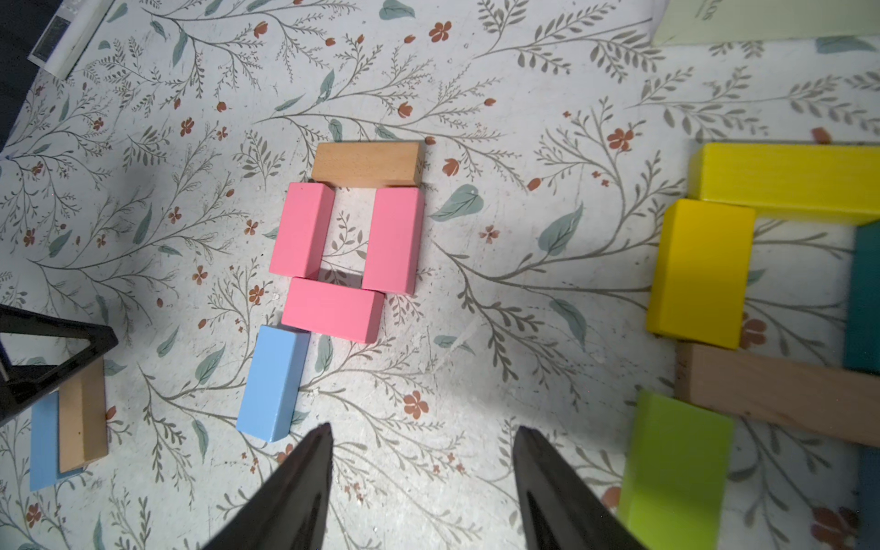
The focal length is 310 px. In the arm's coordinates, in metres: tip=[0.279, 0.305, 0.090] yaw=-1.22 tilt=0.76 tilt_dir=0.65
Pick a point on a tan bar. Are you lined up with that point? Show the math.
Tan bar: pixel (777, 395)
Spot straight below the gripper: (466, 408)
Gap right in the image ≈ 0.128 m
Gap up in the image ≈ 0.013 m
Image right, in the arm's axes = (cos(yaw), sin(yaw)) = (cos(-1.22), sin(-1.22)) = (0.344, -0.939)
Image up, in the arm's axes = (-sin(yaw), cos(yaw)) = (0.939, 0.344)
Move = gap right × image right + gap up × image up = 0.128 × (0.344, -0.939) + 0.013 × (0.939, 0.344) = (0.056, -0.116) m
Goal = tip + move = (0.279, 0.305) + (0.056, -0.116) = (0.335, 0.189) m
Length of the move = √(0.056² + (-0.116)²) = 0.129 m
Lined up (within 0.02 m)? 0.129 ≥ 0.02, so no
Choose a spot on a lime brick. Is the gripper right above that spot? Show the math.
Lime brick: pixel (676, 470)
Spot straight below the gripper: (466, 408)
Gap right in the image ≈ 0.089 m
Gap up in the image ≈ -0.016 m
Image right, in the arm's axes = (cos(yaw), sin(yaw)) = (cos(-1.22), sin(-1.22)) = (0.344, -0.939)
Image up, in the arm's axes = (-sin(yaw), cos(yaw)) = (0.939, 0.344)
Move = gap right × image right + gap up × image up = 0.089 × (0.344, -0.939) + (-0.016) × (0.939, 0.344) = (0.016, -0.089) m
Goal = tip + move = (0.279, 0.305) + (0.016, -0.089) = (0.295, 0.216) m
Length of the move = √(0.016² + (-0.089)²) = 0.090 m
Lined up (within 0.02 m)? 0.090 ≥ 0.02, so no
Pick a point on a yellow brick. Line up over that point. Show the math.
Yellow brick: pixel (700, 271)
Spot straight below the gripper: (466, 408)
Gap right in the image ≈ 0.110 m
Gap up in the image ≈ 0.061 m
Image right, in the arm's axes = (cos(yaw), sin(yaw)) = (cos(-1.22), sin(-1.22)) = (0.344, -0.939)
Image up, in the arm's axes = (-sin(yaw), cos(yaw)) = (0.939, 0.344)
Move = gap right × image right + gap up × image up = 0.110 × (0.344, -0.939) + 0.061 × (0.939, 0.344) = (0.095, -0.082) m
Goal = tip + move = (0.279, 0.305) + (0.095, -0.082) = (0.374, 0.223) m
Length of the move = √(0.095² + (-0.082)²) = 0.125 m
Lined up before moving (within 0.02 m)? 0.125 ≥ 0.02, so no
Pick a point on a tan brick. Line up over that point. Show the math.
Tan brick: pixel (366, 164)
Spot straight below the gripper: (466, 408)
Gap right in the image ≈ -0.059 m
Gap up in the image ≈ 0.139 m
Image right, in the arm's axes = (cos(yaw), sin(yaw)) = (cos(-1.22), sin(-1.22)) = (0.344, -0.939)
Image up, in the arm's axes = (-sin(yaw), cos(yaw)) = (0.939, 0.344)
Move = gap right × image right + gap up × image up = -0.059 × (0.344, -0.939) + 0.139 × (0.939, 0.344) = (0.110, 0.103) m
Goal = tip + move = (0.279, 0.305) + (0.110, 0.103) = (0.389, 0.408) m
Length of the move = √(0.110² + 0.103²) = 0.151 m
Lined up before moving (within 0.02 m)? 0.151 ≥ 0.02, so no
